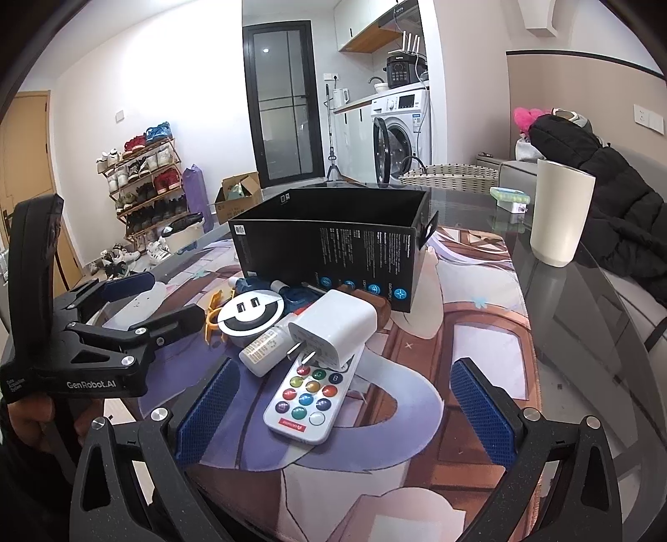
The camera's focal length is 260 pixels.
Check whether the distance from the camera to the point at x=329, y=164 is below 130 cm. No
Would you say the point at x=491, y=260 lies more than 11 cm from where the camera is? Yes
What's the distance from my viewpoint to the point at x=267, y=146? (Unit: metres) Roughly 2.412 m from the viewpoint.
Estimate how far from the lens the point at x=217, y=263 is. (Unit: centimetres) Roughly 32.1 cm from the viewpoint.
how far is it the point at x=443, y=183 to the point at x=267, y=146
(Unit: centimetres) Around 231.1 cm, point to point.
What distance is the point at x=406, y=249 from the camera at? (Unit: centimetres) Approximately 17.8 cm.
